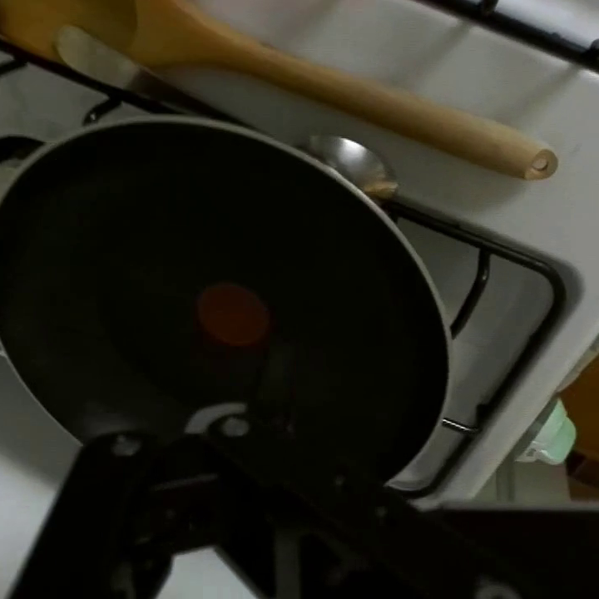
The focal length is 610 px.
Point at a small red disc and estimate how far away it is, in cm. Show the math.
Location: (232, 314)
Opposite edges: (196, 314), (269, 314)
Size in the image = 269 - 196 = 73 px
Actual size ≈ 4.7 cm
Distance = focal length · actual size / size in the image = 610 · 4.7 / 73 = 39.3 cm
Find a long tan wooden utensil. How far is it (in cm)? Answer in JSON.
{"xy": [387, 106], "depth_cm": 30.7}
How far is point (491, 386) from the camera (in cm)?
40.3
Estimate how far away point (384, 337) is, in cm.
34.3
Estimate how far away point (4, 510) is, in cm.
44.3
